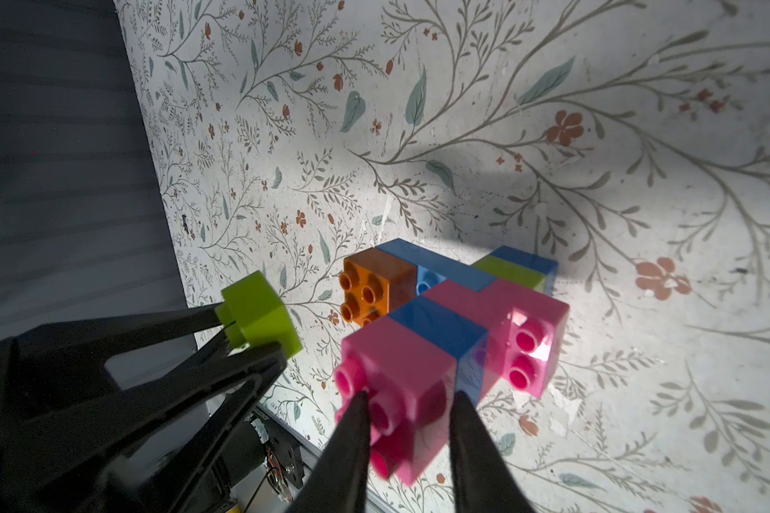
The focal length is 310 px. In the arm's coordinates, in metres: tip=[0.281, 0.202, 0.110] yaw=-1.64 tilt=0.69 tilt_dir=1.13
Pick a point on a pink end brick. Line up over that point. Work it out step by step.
Pink end brick: pixel (392, 364)
Spot straight below the gripper: (417, 407)
Error right in the picture ≈ -0.004 m
Error up in the picture ≈ 0.015 m
Picture right, in the arm's axes = (cos(yaw), sin(yaw)) = (cos(-1.64), sin(-1.64)) = (-0.069, -0.998)
Picture up, in the arm's axes = (-sin(yaw), cos(yaw)) = (0.998, -0.069)
Move = error right × picture right + error up × picture up = -0.004 × (-0.069, -0.998) + 0.015 × (0.998, -0.069) = (0.015, 0.003) m
Target = tip + move = (0.281, 0.202) + (0.015, 0.003) = (0.296, 0.205) m
Distance to move = √(0.015² + 0.003²) = 0.015 m
Lined up already (within 0.02 m)? 0.015 < 0.02, so yes
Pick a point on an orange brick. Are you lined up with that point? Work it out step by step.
Orange brick: pixel (377, 280)
Spot straight below the gripper: (417, 407)
Error right in the picture ≈ -0.045 m
Error up in the picture ≈ 0.018 m
Picture right, in the arm's axes = (cos(yaw), sin(yaw)) = (cos(-1.64), sin(-1.64)) = (-0.069, -0.998)
Picture up, in the arm's axes = (-sin(yaw), cos(yaw)) = (0.998, -0.069)
Move = error right × picture right + error up × picture up = -0.045 × (-0.069, -0.998) + 0.018 × (0.998, -0.069) = (0.021, 0.044) m
Target = tip + move = (0.281, 0.202) + (0.021, 0.044) = (0.302, 0.246) m
Distance to move = √(0.021² + 0.044²) = 0.049 m
Lined up (within 0.02 m)? 0.049 ≥ 0.02, so no
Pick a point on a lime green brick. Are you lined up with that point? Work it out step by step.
Lime green brick: pixel (252, 313)
Spot straight below the gripper: (417, 407)
Error right in the picture ≈ -0.084 m
Error up in the picture ≈ 0.006 m
Picture right, in the arm's axes = (cos(yaw), sin(yaw)) = (cos(-1.64), sin(-1.64)) = (-0.069, -0.998)
Picture up, in the arm's axes = (-sin(yaw), cos(yaw)) = (0.998, -0.069)
Move = error right × picture right + error up × picture up = -0.084 × (-0.069, -0.998) + 0.006 × (0.998, -0.069) = (0.012, 0.083) m
Target = tip + move = (0.281, 0.202) + (0.012, 0.083) = (0.293, 0.285) m
Distance to move = √(0.012² + 0.083²) = 0.084 m
Lined up (within 0.02 m)? 0.084 ≥ 0.02, so no
